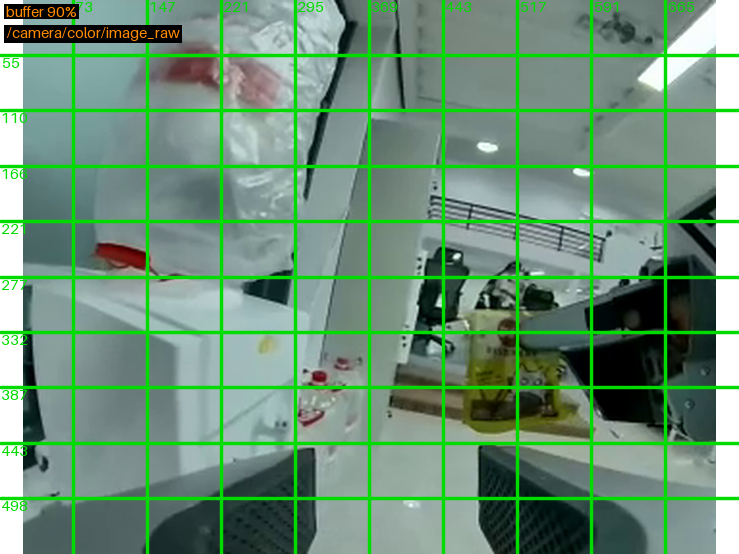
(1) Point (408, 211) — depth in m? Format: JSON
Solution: {"value_m": 1.56}
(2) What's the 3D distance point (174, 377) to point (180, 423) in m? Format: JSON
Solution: {"value_m": 0.04}
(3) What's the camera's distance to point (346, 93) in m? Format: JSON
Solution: {"value_m": 1.66}
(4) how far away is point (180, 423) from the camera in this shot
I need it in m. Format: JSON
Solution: {"value_m": 0.21}
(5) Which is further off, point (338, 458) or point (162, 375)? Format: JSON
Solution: {"value": "point (338, 458)"}
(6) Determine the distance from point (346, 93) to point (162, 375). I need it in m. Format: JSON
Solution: {"value_m": 1.88}
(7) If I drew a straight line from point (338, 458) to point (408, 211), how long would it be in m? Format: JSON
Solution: {"value_m": 1.30}
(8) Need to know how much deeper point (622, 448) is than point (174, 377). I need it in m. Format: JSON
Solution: {"value_m": 1.57}
